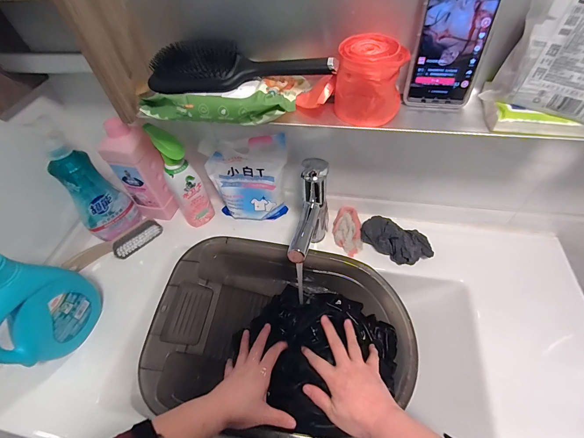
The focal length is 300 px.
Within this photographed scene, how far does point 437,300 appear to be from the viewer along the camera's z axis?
59.2 centimetres

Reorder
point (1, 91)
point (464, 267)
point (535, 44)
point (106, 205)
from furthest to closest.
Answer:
1. point (464, 267)
2. point (106, 205)
3. point (1, 91)
4. point (535, 44)

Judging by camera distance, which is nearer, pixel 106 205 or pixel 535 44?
pixel 535 44

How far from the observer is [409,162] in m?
0.62

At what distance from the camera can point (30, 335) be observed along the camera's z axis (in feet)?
1.51

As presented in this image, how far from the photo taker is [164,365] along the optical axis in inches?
19.92

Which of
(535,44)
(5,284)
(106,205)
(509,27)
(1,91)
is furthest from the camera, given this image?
(106,205)

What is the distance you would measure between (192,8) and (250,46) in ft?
0.27

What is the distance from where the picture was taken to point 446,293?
58.8 cm

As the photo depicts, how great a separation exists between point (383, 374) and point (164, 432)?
0.34 m

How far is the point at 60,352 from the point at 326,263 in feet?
1.67

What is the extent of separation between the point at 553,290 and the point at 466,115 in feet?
1.41

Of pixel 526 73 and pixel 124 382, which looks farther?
pixel 124 382

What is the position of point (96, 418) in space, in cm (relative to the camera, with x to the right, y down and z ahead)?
(-31.6, 32.3, 48.3)

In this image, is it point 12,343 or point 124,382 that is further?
point 124,382

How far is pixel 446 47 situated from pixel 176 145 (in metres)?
0.44

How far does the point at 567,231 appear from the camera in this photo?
0.63 meters

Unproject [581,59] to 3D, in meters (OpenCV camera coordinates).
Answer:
(0.300, -0.166, 0.309)

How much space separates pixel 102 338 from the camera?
55.7 centimetres

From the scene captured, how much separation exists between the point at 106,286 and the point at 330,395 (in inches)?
19.59

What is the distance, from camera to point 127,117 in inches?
16.91

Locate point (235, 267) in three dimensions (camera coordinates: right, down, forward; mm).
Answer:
(-132, 113, 690)

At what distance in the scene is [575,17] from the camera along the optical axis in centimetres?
30.2
